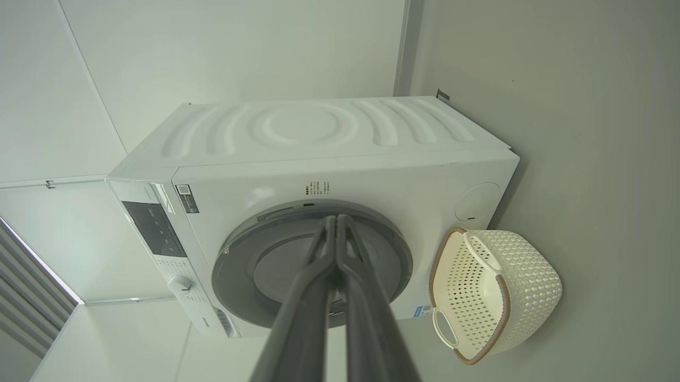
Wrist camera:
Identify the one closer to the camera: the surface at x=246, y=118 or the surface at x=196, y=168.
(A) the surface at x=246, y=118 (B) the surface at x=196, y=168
B
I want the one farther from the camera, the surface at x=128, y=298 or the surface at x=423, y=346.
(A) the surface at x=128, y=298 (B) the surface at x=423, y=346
A
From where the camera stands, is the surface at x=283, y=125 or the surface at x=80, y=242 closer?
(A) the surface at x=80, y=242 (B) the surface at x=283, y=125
B
